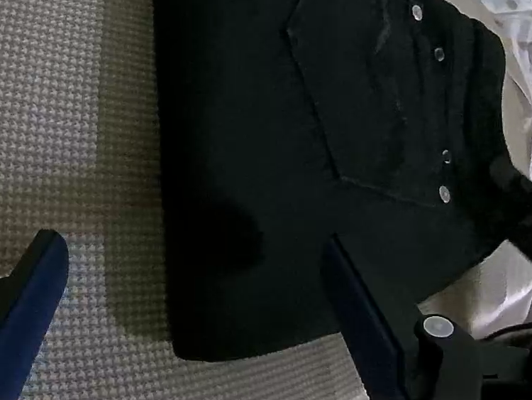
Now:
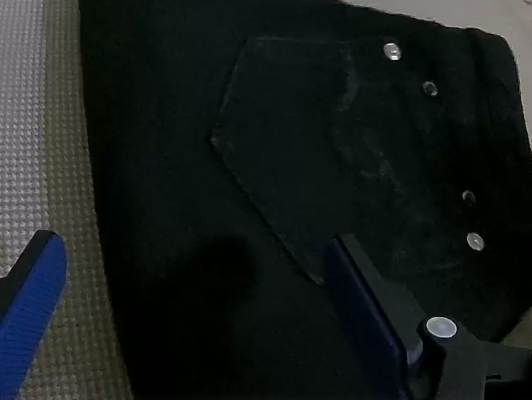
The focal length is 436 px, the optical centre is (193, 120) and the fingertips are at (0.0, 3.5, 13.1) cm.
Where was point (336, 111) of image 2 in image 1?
[375, 44]
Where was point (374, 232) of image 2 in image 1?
[383, 154]
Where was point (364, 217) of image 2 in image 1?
[379, 140]
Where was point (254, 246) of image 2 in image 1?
[303, 135]
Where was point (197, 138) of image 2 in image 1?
[274, 24]
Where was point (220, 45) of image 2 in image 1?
out of view
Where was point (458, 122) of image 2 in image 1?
[452, 90]
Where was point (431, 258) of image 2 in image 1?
[413, 195]
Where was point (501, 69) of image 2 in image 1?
[493, 61]
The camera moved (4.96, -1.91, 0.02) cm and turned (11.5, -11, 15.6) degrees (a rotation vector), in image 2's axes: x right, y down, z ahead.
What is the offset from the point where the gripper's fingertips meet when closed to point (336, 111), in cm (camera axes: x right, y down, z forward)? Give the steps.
In image 1: (375, 44)
Lens distortion: large, but it mostly cancels out here
Without the rotation = (375, 44) rotated by (-11.5, 11, -15.6) degrees = (457, 67)
Parallax in x = 457 − 336 = 121 px
Pixels from centre = 457 − 193 = 264 px
Depth = (focal length × move right − pixels from centre × move ahead) ÷ parallax = (436 × 4.96 − 264 × 0.02) ÷ 121 = (2162.56 − 5.28) ÷ 121 = 2157.28 ÷ 121 = 17.8 cm
Right of the camera ≈ 6.1 cm
Down from the camera ≈ -0.4 cm
From the fingertips = (right, down, depth) − fingertips = (6.1, -0.4, 17.8) − (0.0, 3.5, 13.1) = (6.1, -3.9, 4.7) cm
Would the fingertips close on that exact spot? no
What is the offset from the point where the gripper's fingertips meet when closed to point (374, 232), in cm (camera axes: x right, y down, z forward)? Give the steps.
In image 1: (383, 154)
Lens distortion: large, but it mostly cancels out here
Without the rotation = (383, 154) rotated by (-11.5, 11, -15.6) degrees = (515, 180)
Parallax in x = 515 − 374 = 141 px
Pixels from centre = 515 − 193 = 322 px
Depth = (focal length × move right − pixels from centre × move ahead) ÷ parallax = (436 × 4.96 − 322 × 0.02) ÷ 141 = (2162.56 − 6.44) ÷ 141 = 2156.12 ÷ 141 = 15.3 cm
Right of the camera ≈ 6.9 cm
Down from the camera ≈ 4.3 cm
From the fingertips = (right, down, depth) − fingertips = (6.9, 4.3, 15.3) − (0.0, 3.5, 13.1) = (6.9, 0.8, 2.2) cm
Would the fingertips close on that exact spot? no
